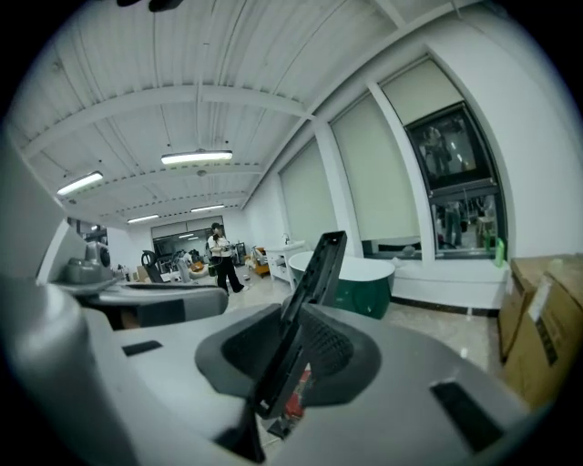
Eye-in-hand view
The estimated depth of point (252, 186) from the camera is 406.6 centimetres.
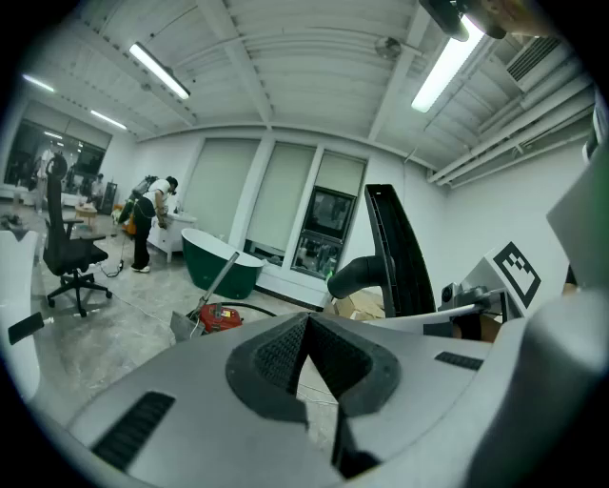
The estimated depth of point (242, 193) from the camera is 215.7 centimetres.
